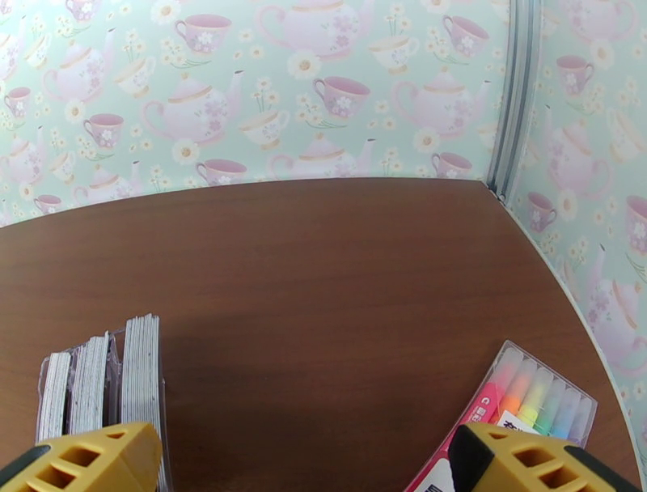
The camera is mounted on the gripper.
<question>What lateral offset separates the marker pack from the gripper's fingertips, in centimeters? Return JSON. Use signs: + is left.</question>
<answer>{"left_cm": -12.7}</answer>
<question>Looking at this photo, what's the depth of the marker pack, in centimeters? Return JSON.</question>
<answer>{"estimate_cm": 17.6}</answer>
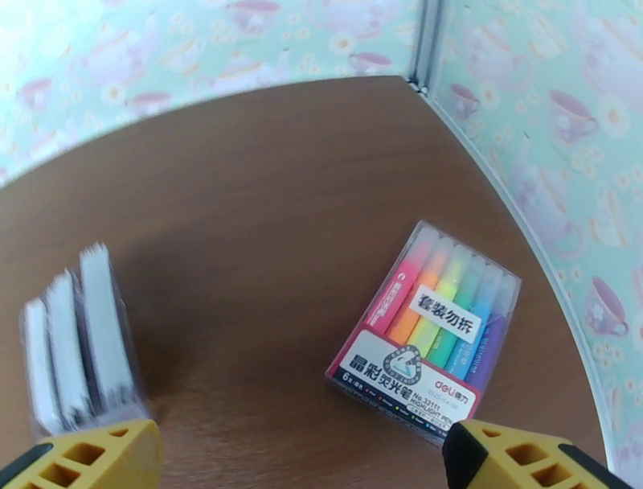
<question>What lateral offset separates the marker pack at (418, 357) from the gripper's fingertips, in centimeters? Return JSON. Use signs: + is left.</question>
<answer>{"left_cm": -6.0}</answer>
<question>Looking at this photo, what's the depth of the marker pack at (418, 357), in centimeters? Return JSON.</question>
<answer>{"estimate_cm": 19.6}</answer>
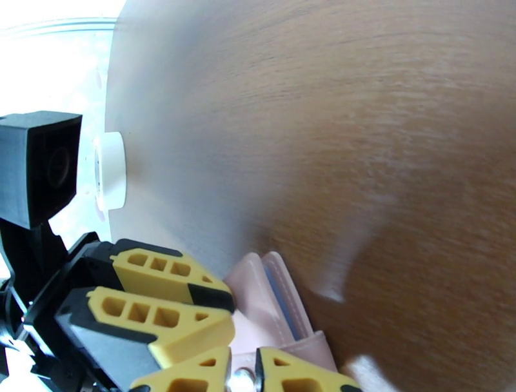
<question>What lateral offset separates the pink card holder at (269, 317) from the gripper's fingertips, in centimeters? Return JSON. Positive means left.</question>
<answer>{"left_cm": -0.4}</answer>
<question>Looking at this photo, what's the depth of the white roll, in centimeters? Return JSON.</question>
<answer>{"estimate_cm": 31.8}</answer>
